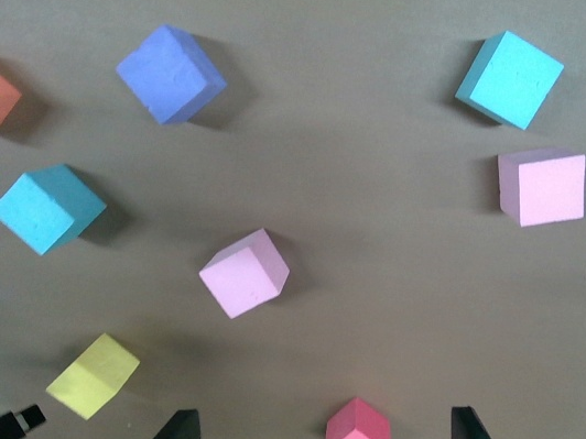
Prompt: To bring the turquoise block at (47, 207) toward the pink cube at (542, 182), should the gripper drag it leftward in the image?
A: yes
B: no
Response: B

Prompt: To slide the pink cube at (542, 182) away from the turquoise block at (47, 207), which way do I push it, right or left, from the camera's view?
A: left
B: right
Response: B

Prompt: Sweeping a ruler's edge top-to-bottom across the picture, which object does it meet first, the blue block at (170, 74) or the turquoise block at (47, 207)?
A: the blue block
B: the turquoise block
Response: A

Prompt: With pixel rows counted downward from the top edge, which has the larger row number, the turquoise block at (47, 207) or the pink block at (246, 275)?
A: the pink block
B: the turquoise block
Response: A

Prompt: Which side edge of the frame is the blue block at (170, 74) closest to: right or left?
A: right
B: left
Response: B

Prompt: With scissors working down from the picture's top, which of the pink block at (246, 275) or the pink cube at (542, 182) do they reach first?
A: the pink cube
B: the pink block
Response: A

